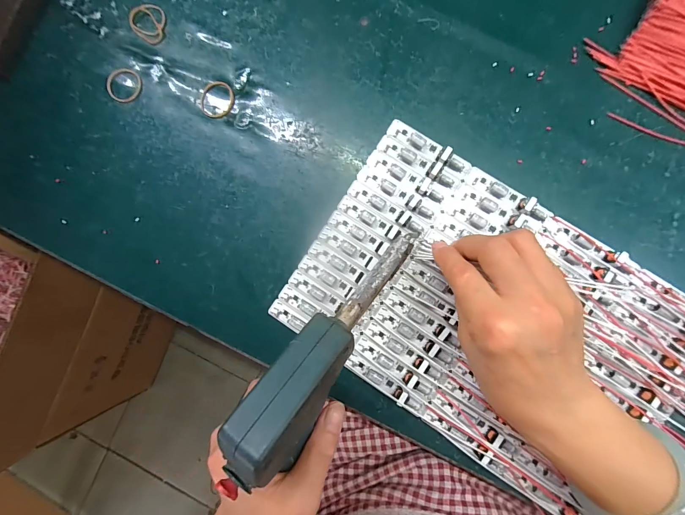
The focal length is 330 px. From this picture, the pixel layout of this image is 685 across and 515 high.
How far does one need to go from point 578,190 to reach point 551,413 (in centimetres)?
17.4

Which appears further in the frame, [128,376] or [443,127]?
[128,376]

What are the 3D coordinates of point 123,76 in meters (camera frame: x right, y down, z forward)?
(-0.198, -0.163, 0.294)

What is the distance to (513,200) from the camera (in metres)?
0.260

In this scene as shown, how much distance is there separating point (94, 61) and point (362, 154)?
0.261 m

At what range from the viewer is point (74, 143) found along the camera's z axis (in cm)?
29.9

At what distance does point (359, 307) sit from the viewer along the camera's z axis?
200 mm

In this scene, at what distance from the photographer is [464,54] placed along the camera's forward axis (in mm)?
266

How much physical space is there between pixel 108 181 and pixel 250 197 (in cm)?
13.3

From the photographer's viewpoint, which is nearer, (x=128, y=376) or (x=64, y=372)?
(x=64, y=372)

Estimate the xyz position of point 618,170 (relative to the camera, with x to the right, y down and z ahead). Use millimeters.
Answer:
(218, -69, 257)

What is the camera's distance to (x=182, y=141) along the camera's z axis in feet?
0.948

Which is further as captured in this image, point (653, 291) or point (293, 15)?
point (293, 15)

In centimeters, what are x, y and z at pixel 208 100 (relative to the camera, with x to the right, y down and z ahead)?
(-11.7, -13.7, 28.3)

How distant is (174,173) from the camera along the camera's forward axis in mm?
290

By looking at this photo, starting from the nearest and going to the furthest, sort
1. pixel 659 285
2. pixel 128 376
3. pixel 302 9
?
pixel 659 285
pixel 302 9
pixel 128 376

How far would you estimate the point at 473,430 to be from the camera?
0.250m

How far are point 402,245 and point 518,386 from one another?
0.360 feet

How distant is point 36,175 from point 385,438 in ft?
1.369

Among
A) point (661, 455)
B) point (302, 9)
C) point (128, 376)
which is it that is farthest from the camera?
point (128, 376)

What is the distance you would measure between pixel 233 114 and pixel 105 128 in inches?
4.76

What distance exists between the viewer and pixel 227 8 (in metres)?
0.287

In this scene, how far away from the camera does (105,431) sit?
1.052 m
